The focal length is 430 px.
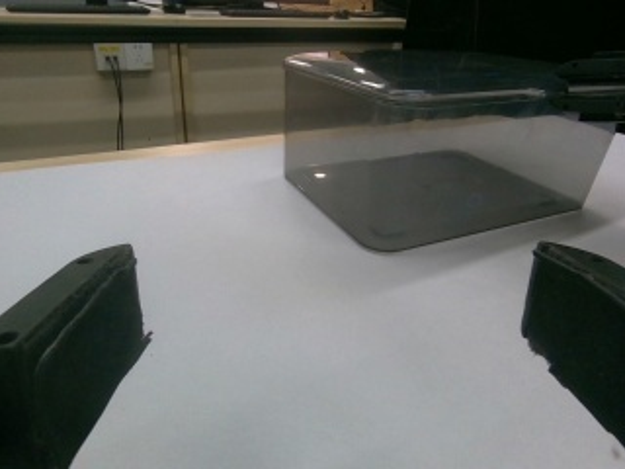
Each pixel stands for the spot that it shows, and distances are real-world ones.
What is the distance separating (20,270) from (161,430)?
0.503 ft

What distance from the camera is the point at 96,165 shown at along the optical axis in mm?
392

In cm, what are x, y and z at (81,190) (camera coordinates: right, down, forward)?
(-19.5, -3.7, 34.5)

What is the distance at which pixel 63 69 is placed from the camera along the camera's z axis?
1219 mm

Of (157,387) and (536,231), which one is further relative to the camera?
(536,231)

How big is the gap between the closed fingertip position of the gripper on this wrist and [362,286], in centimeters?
14.7

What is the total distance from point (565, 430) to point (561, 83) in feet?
0.722

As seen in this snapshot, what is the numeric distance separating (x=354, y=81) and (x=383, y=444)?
20.8 centimetres

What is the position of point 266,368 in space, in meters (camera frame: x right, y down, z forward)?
(-0.022, 0.062, 0.197)

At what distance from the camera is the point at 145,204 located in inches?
12.99

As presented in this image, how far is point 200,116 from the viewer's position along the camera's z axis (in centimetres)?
152.2

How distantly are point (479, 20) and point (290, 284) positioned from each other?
152.3 centimetres

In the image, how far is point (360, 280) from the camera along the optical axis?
0.858ft

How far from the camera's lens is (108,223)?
30.1 centimetres

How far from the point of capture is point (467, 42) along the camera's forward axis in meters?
1.450

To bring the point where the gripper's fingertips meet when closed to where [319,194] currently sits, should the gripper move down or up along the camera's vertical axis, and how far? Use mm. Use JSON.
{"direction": "up", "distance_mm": 39}

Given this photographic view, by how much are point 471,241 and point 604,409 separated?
24.4 cm

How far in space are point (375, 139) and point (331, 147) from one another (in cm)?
5.4

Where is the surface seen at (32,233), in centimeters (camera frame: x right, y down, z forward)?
(-19.6, -0.1, 28.4)

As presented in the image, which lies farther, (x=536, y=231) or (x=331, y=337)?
(x=536, y=231)

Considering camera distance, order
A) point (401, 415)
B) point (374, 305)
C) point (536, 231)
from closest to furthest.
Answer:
point (401, 415) → point (374, 305) → point (536, 231)

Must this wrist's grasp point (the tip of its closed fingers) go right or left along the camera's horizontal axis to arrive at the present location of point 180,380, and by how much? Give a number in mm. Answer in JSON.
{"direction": "left", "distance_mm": 63}

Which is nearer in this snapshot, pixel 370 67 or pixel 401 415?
pixel 401 415

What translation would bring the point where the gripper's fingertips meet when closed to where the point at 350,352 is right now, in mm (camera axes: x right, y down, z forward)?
(15, 50, 95)

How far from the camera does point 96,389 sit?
72mm

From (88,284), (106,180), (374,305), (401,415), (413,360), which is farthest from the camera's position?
(106,180)

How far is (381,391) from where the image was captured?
0.190 meters
